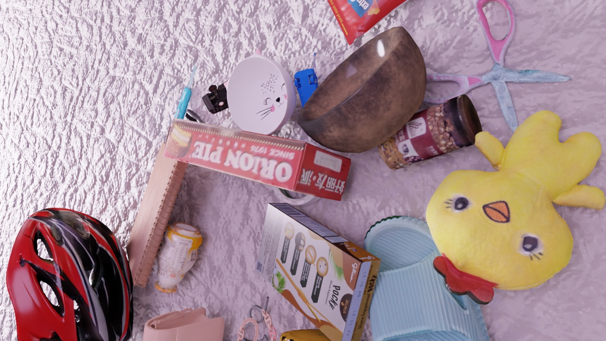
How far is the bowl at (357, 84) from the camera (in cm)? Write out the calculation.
Opposite edges: (312, 139), (419, 49)
Physical span ~ 16.5 cm
Span in pixels = sqrt((419 - 312)**2 + (139 - 49)**2) = 140 px
Focal length ~ 430 px
Distance from the camera = focal length * physical span / span in pixels = 430 * 16.5 / 140 = 50.7 cm
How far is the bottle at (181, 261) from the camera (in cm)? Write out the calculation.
Opposite edges: (187, 223), (164, 292)
Physical span ~ 11.7 cm
Span in pixels = sqrt((187 - 164)**2 + (292 - 223)**2) = 73 px
Distance from the camera = focal length * physical span / span in pixels = 430 * 11.7 / 73 = 68.9 cm
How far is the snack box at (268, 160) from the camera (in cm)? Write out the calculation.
Opposite edges: (167, 136), (347, 177)
Physical span ~ 24.7 cm
Span in pixels = sqrt((347 - 167)**2 + (177 - 136)**2) = 185 px
Distance from the camera = focal length * physical span / span in pixels = 430 * 24.7 / 185 = 57.4 cm
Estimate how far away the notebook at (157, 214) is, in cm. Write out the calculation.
Opposite edges: (175, 159), (133, 282)
Physical span ~ 21.7 cm
Span in pixels = sqrt((175 - 133)**2 + (282 - 159)**2) = 130 px
Distance from the camera = focal length * physical span / span in pixels = 430 * 21.7 / 130 = 71.8 cm
